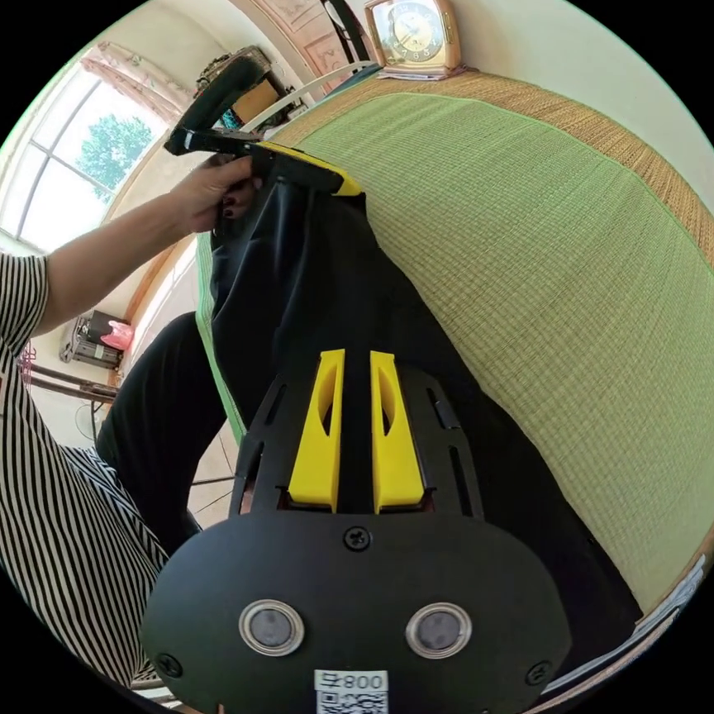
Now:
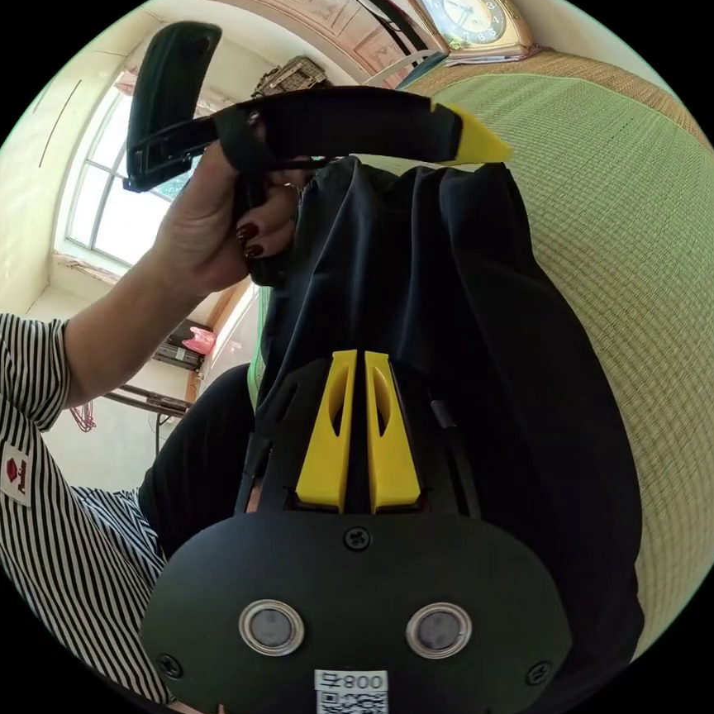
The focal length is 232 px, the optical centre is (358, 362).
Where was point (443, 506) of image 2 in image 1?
on the gripper
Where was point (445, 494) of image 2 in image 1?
on the gripper
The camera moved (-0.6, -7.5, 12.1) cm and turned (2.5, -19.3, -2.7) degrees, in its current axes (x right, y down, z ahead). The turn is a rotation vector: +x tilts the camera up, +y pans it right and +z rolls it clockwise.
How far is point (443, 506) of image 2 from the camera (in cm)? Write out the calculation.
Match in image 1: it moves with the camera, so can't triangulate
Depth by eye ≈ 5.7 cm
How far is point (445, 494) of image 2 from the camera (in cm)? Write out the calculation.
Match in image 1: it moves with the camera, so can't triangulate
Depth by eye ≈ 6.0 cm
